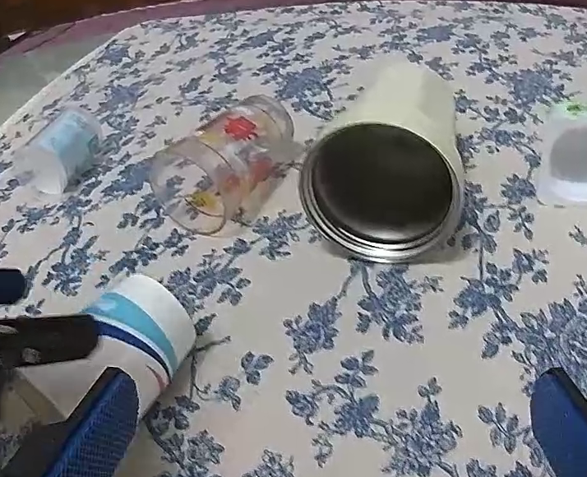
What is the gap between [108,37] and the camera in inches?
33.59

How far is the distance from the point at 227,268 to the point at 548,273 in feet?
0.650

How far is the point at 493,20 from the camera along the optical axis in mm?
581

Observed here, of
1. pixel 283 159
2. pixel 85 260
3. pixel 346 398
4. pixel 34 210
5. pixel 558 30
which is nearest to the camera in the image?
pixel 346 398

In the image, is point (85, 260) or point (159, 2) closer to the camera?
point (85, 260)

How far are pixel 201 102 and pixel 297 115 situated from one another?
0.402 ft

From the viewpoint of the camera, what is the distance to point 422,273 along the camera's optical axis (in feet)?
0.941

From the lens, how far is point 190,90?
21.86 inches

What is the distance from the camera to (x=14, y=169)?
508 millimetres

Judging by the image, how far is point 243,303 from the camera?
298 millimetres

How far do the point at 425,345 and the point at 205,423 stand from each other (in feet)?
0.392

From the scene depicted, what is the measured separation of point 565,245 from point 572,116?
90 millimetres

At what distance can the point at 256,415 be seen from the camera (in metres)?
0.240

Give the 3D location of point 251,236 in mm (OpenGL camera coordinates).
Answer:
(-29, 1, -341)

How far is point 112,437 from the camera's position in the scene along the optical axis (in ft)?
0.338

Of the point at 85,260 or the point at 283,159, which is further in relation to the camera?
the point at 283,159

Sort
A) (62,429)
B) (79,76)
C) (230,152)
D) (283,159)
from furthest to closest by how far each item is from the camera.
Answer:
(79,76) > (283,159) > (230,152) > (62,429)

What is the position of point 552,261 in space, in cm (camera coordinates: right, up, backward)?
(15.4, -1.4, -27.4)

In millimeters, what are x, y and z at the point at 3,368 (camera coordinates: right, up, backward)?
(-91, -40, -135)

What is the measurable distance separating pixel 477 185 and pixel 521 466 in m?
0.205

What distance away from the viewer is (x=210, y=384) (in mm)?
258

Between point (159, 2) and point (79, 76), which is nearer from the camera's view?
point (79, 76)

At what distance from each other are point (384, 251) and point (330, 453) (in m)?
0.128
